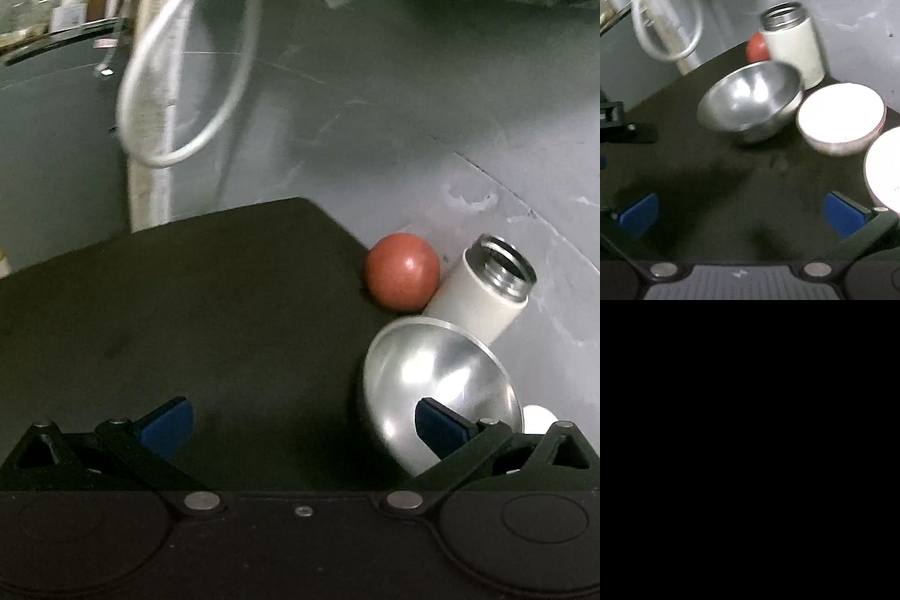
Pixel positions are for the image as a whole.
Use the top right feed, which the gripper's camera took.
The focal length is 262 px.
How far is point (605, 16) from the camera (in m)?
1.616
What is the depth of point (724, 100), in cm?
32.4
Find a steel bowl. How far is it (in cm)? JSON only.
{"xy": [750, 100], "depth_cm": 32.2}
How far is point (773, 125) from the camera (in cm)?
24.8
